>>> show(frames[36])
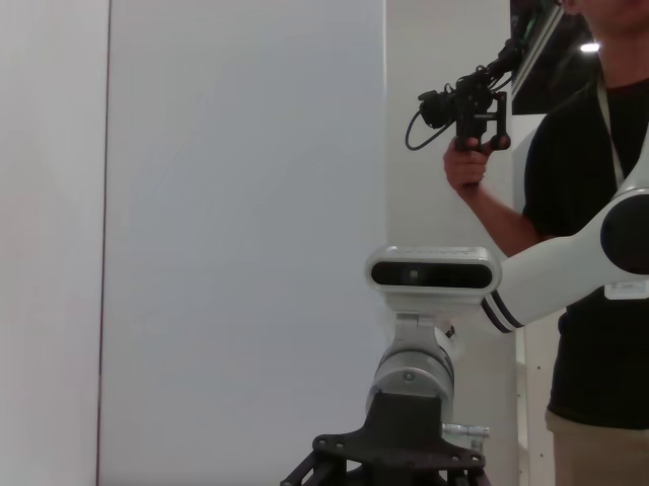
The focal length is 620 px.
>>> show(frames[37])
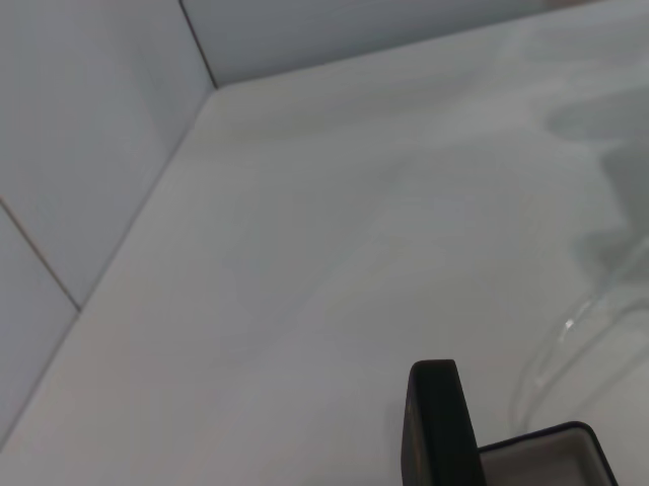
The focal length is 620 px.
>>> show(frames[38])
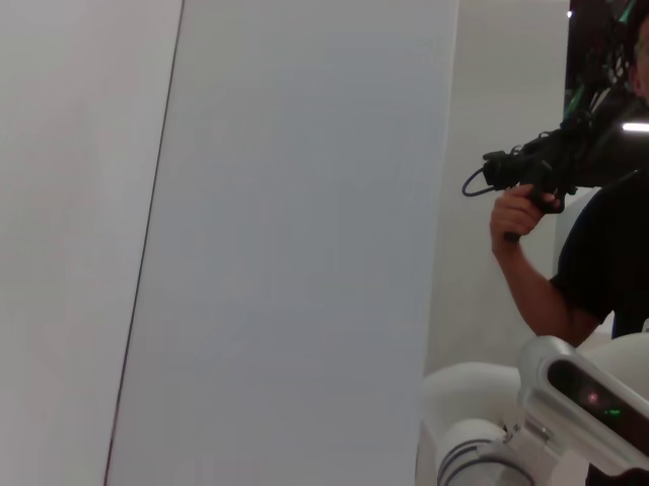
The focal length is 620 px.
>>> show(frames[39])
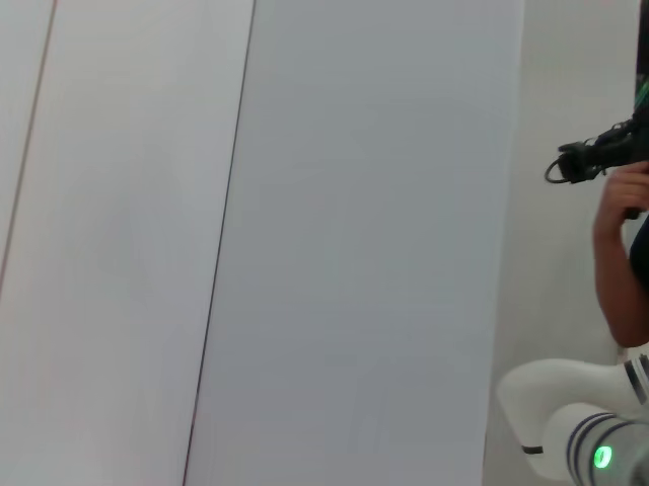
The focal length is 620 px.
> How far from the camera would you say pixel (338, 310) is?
~33.4 inches
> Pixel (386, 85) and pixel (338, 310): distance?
~13.0 inches
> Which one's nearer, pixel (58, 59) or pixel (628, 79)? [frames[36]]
pixel (58, 59)
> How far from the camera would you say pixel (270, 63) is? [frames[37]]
~28.9 inches
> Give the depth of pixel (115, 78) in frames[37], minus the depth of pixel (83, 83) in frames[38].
-5.3 inches
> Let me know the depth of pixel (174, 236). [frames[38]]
~33.4 inches
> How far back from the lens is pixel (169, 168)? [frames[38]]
~34.2 inches
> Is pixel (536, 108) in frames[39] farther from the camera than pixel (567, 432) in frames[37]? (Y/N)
Y
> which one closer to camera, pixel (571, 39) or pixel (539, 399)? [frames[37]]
pixel (539, 399)
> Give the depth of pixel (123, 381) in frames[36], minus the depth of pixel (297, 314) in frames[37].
17.5 inches
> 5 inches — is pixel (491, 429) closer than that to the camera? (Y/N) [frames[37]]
N
